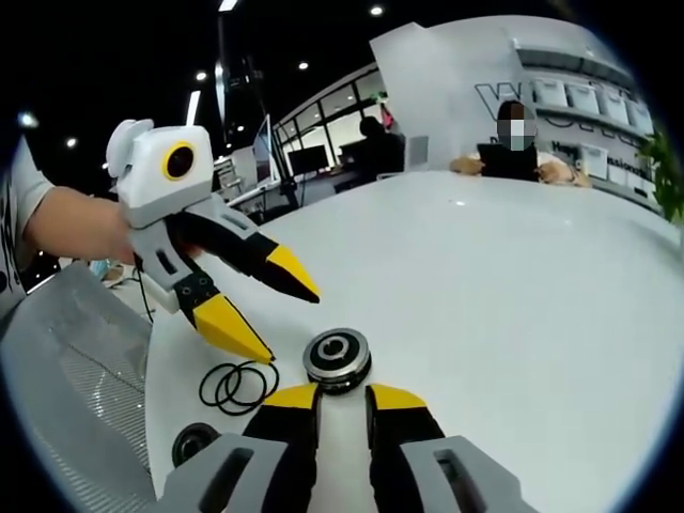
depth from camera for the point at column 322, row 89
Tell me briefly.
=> 95.9 inches from the camera.
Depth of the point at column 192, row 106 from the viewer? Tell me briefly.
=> 69.7 inches.
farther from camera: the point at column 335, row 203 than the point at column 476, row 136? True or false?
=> False.
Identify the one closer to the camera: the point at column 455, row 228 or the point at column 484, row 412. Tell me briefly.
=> Closer: the point at column 484, row 412
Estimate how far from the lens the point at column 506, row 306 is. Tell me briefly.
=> 5.6 inches or so.
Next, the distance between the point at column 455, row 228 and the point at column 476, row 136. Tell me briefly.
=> Close to 68.2 inches.
